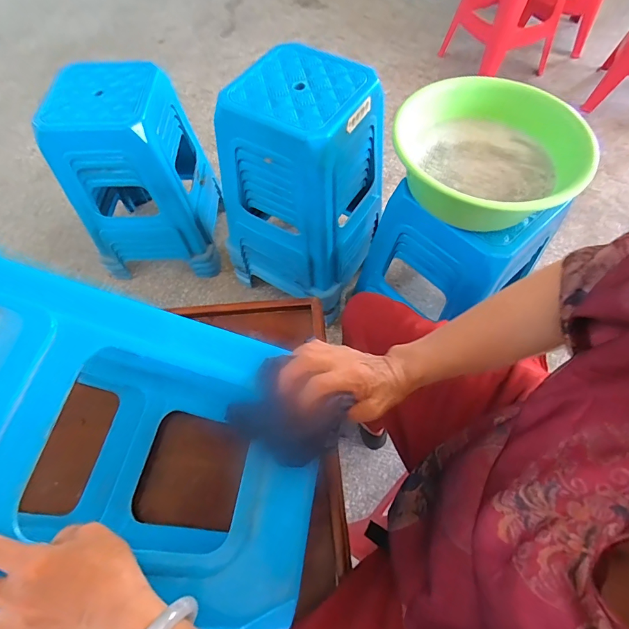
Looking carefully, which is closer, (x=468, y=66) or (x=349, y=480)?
(x=349, y=480)

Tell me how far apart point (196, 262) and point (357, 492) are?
88.5 cm

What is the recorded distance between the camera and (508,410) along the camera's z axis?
44.1cm

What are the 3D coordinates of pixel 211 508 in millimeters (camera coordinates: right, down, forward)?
(-171, 320, 629)

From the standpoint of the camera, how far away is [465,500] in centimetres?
41.8

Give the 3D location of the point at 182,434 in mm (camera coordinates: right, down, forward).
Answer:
(-239, 217, 688)

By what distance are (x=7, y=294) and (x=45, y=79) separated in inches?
86.58

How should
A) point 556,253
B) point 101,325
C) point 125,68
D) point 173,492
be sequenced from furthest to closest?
point 556,253 → point 125,68 → point 173,492 → point 101,325

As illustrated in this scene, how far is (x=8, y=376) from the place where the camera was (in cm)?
37.9

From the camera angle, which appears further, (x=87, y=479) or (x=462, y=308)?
(x=462, y=308)

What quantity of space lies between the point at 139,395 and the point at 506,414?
2.051 feet

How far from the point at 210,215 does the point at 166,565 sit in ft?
3.700

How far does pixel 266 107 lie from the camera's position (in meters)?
0.762

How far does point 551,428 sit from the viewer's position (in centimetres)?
29.5

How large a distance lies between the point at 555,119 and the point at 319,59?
1.642 feet

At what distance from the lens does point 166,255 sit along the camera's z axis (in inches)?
51.13

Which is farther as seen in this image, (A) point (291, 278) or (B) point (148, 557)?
(A) point (291, 278)

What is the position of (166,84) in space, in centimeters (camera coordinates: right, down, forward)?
(-40.5, -62.9, 104.2)

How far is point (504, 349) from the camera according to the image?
403 millimetres

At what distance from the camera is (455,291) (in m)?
0.810

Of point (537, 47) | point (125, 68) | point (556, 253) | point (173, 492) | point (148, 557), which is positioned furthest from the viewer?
point (537, 47)

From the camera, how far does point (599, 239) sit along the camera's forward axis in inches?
53.10

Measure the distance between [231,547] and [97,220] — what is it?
1109 mm
